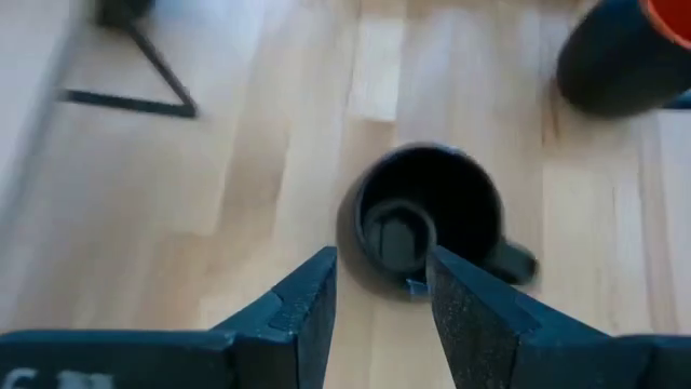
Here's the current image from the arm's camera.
- Along the camera's left-right direction, which way would the handle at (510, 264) have to move to get closer to the mug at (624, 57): left or right?
= right
- Ignoring the half of the frame that the mug is in, which half remains to look at, right or left?
= left
- Suppose the image is cut down the middle and the two halves trade places. Would the handle then sit in the left-hand half?
= yes
- When handing tools across in bottom-to-top image order, which of the mug or the handle passes over first?
= the handle
